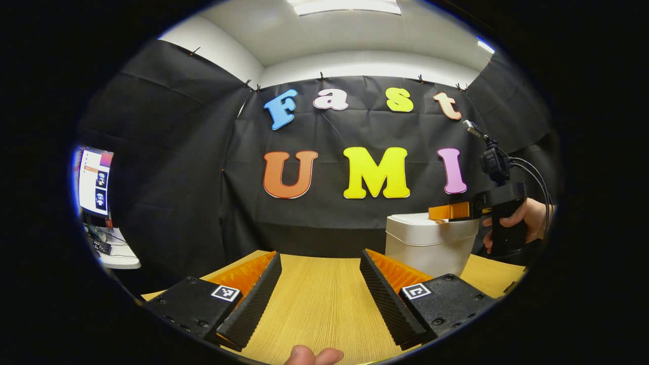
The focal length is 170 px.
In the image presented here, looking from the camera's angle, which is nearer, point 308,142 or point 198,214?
point 198,214

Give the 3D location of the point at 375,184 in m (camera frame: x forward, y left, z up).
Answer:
(0.802, -0.278, 0.010)

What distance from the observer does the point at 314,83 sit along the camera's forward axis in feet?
3.13

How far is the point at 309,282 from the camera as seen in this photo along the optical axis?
44.5 cm

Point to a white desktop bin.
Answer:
[430,246]

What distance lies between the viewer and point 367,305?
0.30 m

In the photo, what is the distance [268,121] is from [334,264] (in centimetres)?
99.6

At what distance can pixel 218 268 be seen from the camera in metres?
0.68

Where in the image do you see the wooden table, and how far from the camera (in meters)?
(319,299), 0.344 meters

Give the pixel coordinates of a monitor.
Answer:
[95,181]

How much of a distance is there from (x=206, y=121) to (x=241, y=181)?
1.540ft

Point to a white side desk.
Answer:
[119,255]

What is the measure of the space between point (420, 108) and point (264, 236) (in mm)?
1301

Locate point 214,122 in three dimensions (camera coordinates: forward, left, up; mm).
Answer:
(743, 642, 435)

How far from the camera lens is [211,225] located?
0.71 m

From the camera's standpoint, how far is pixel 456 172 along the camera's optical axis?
0.69 m

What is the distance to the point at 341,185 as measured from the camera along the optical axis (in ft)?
2.70

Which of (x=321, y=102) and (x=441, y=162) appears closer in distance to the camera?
(x=441, y=162)

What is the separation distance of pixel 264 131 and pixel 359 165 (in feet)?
2.06

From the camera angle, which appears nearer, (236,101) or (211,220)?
(211,220)

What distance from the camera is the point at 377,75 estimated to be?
899 mm
